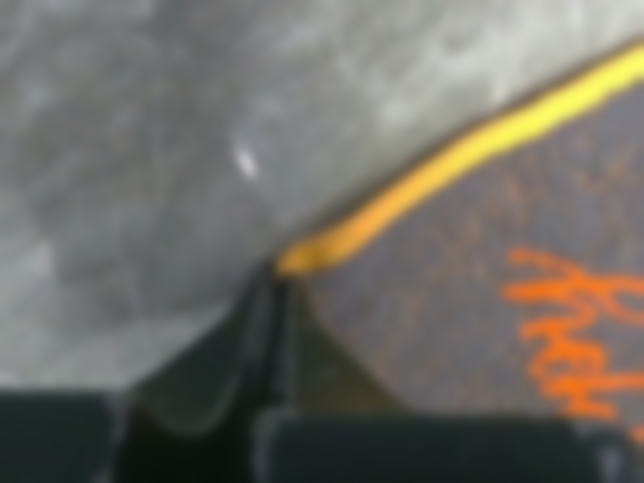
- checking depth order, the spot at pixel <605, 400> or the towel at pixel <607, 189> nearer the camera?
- the towel at pixel <607, 189>
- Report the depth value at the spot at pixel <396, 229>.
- approx. 15.8 centimeters
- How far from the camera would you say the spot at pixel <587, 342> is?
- approx. 19.6 centimeters
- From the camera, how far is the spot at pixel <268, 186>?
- approx. 14.3 centimeters
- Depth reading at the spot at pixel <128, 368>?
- approx. 15.4 centimeters
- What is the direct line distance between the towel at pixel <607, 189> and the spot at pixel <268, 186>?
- approx. 9.2 centimeters
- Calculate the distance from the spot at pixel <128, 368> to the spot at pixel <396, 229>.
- approx. 7.3 centimeters
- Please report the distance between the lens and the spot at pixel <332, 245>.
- approx. 15.4 centimeters
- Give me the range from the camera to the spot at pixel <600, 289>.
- approx. 18.8 centimeters
